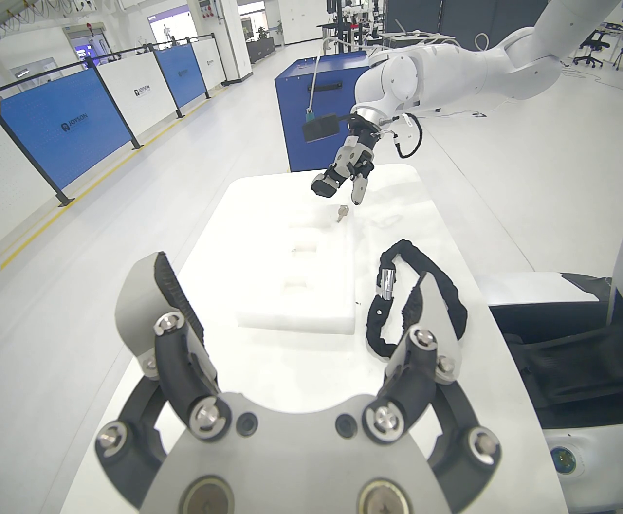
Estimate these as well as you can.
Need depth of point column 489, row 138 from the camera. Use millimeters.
2067

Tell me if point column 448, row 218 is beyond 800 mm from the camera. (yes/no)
yes

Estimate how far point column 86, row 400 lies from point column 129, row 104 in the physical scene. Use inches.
165

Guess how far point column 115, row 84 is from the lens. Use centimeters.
316

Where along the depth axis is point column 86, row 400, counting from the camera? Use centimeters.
100

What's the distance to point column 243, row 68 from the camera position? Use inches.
215

